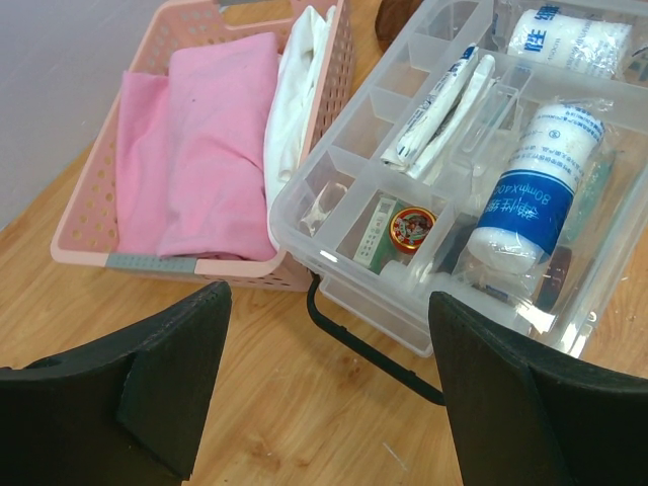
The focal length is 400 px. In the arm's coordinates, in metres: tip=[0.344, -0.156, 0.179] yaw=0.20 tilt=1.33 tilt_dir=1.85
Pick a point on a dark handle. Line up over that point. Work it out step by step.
Dark handle: at (338, 331)
Where the gripper would land: (396, 365)
Gap right in the picture ≈ -0.045 m
Gap up in the picture ≈ 0.026 m
Picture right, in the arm's axes = (cos(yaw), sin(yaw)) = (cos(0.20), sin(0.20)) = (0.980, 0.199)
Picture up, in the arm's axes = (-sin(yaw), cos(yaw)) = (-0.199, 0.980)
Move = gap right × picture right + gap up × picture up = -0.045 × (0.980, 0.199) + 0.026 × (-0.199, 0.980) = (-0.049, 0.017) m
Target = tip + move = (0.344, -0.156) + (-0.049, 0.017) = (0.295, -0.139) m
Length of the move = √((-0.049)² + 0.017²) = 0.052 m
Lined up before the move (within 0.02 m)? 0.052 ≥ 0.02, so no
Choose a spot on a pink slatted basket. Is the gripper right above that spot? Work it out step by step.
Pink slatted basket: at (86, 238)
Where the gripper would land: (396, 365)
Gap right in the picture ≈ -0.253 m
Gap up in the picture ≈ 0.100 m
Picture right, in the arm's axes = (cos(yaw), sin(yaw)) = (cos(0.20), sin(0.20)) = (0.980, 0.199)
Picture up, in the arm's axes = (-sin(yaw), cos(yaw)) = (-0.199, 0.980)
Move = gap right × picture right + gap up × picture up = -0.253 × (0.980, 0.199) + 0.100 × (-0.199, 0.980) = (-0.268, 0.048) m
Target = tip + move = (0.344, -0.156) + (-0.268, 0.048) = (0.076, -0.108) m
Length of the move = √((-0.268)² + 0.048²) = 0.272 m
Lined up (within 0.02 m)? 0.272 ≥ 0.02, so no
